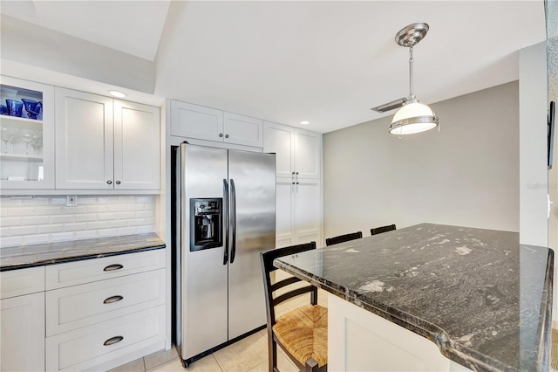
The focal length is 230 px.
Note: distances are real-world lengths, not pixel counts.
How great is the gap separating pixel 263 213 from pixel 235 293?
0.78 metres

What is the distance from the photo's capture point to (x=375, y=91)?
201 centimetres

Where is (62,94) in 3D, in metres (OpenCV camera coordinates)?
(-1.72, -0.72, 1.82)

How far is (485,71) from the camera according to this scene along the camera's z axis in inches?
66.7

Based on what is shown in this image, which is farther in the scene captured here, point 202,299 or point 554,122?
point 202,299

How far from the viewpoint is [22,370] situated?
4.85 ft

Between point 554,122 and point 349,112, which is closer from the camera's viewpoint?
point 554,122

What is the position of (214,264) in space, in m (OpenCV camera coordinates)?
(-0.56, 0.68, 1.99)

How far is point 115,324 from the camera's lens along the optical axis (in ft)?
5.85

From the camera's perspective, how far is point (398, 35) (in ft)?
4.17

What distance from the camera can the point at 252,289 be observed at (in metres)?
2.21

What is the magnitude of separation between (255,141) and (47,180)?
1.85 meters

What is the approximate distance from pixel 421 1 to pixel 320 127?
6.85 ft

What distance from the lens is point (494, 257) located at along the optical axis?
111 centimetres

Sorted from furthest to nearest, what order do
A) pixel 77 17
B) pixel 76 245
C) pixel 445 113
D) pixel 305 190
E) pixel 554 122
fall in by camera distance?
pixel 305 190, pixel 445 113, pixel 76 245, pixel 77 17, pixel 554 122

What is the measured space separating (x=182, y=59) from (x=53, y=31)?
1.02 metres

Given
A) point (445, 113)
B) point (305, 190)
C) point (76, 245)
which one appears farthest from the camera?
point (305, 190)

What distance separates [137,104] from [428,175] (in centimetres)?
297

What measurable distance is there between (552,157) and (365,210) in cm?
179

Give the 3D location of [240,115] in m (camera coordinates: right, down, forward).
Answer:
(-0.44, -0.79, 2.59)

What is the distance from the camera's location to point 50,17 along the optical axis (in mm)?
1539

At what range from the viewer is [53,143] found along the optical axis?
178cm

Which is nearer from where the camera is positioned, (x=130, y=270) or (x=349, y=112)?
(x=130, y=270)
